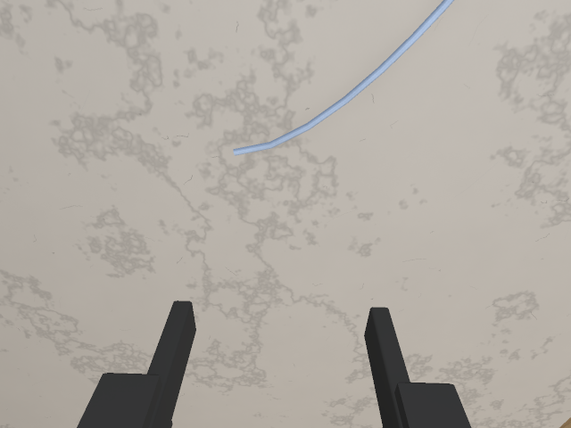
**Question:** please estimate depth for pixel (265, 268)
Report lengths in centimetres.
**Answer:** I'd say 28.5 cm.

**Question:** Please verify whether the lens is less than 70 cm from pixel (457, 366). True or false?
**Answer:** True

**Question:** Is pixel (567, 336) more distant from the camera than 10 cm? True or false?
**Answer:** True

**Question:** What's the spatial distance between pixel (276, 352) and pixel (23, 68) (centimetres)?
**Answer:** It's about 29.1 cm.

**Question:** What distance is pixel (545, 152) from the camera at (centimetres)?
**Answer:** It's roughly 22.8 cm from the lens.

**Question:** Pixel (567, 336) to pixel (220, 138), how far (centimetres)?
**Answer:** Roughly 34.2 cm.

